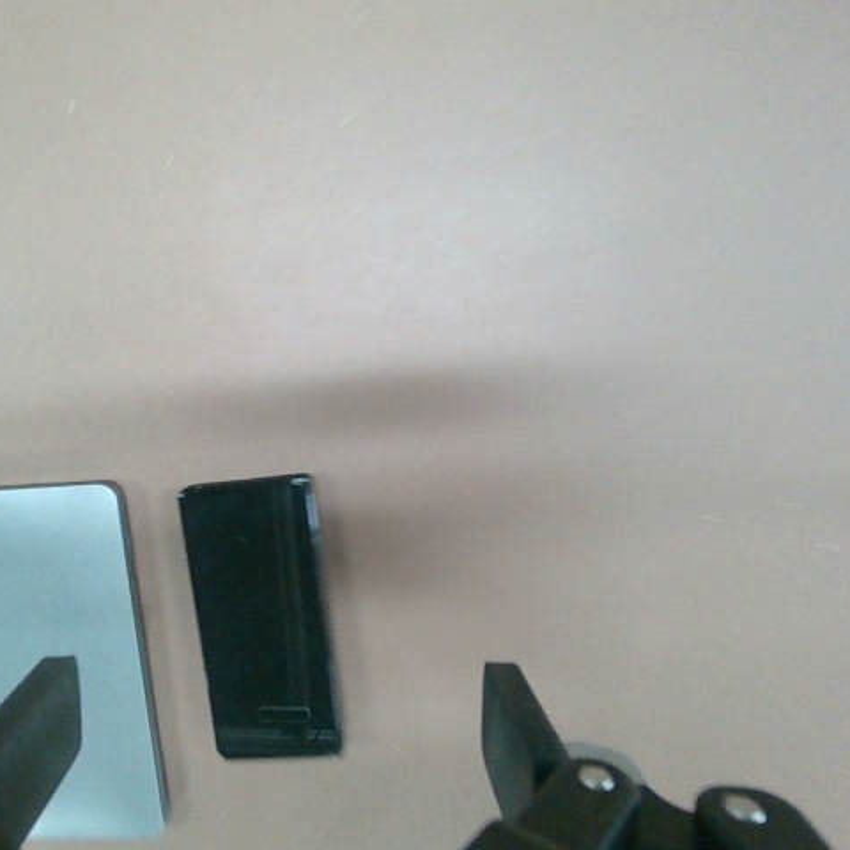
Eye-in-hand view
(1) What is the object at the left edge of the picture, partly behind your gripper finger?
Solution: It is a flat, silvery slab with rounded corners and a dark edge, partly cut off by the frame.
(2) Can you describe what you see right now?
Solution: I see a shiny black rectangular object that looks like a phone beside a flat silver slab on a plain surface, with the black parts of my gripper at the bottom of the view.
(3) What's the z-distance of the phone at (x=262, y=611) from the camera (m)?
Solution: 0.365
(4) Figure out whether the phone at (x=262, y=611) lies left or right of the hand.
Solution: left
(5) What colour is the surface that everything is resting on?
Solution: Pale beige
